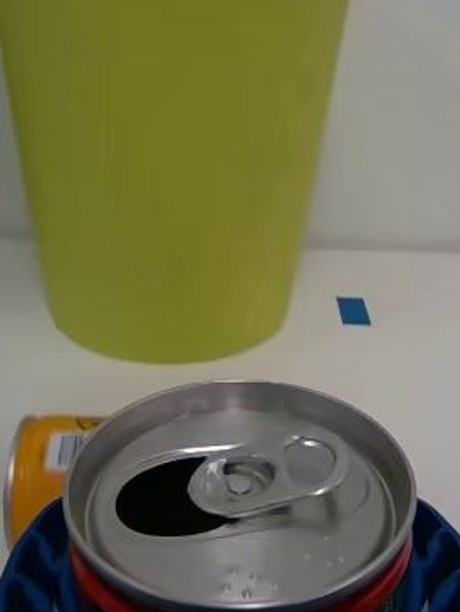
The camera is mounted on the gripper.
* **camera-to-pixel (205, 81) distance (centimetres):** 29.0
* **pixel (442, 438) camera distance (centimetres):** 32.9
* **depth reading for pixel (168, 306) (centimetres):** 35.7
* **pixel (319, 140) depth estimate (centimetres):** 36.0
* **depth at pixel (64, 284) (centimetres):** 37.4
